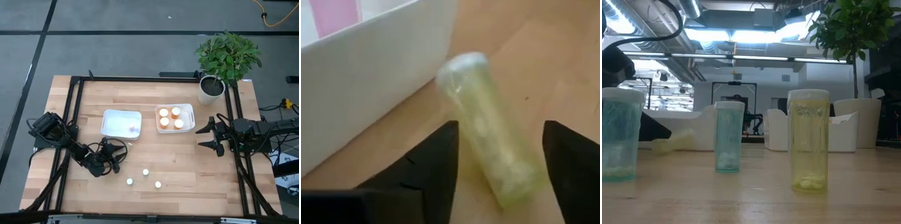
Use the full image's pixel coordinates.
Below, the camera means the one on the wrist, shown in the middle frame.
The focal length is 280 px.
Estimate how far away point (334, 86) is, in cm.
9.8
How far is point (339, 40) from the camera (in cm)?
8.8
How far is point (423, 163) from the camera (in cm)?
7.1
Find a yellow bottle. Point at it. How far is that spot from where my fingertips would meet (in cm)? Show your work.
Where the fingertips would meet: at (499, 136), depth ≈ 11.0 cm
Yellow bottle: at (490, 139), depth ≈ 11.6 cm
Ahead = object depth - fingertip depth = 11.6 - 11.0 = 0.6 cm
Right of the fingertips ≈ -0.3 cm
Down from the fingertips ≈ 0.2 cm
Straight-line distance = sqrt(ahead^2 + right^2 + down^2) = sqrt(0.6^2 + (-0.3)^2 + 0.2^2) = 0.7 cm
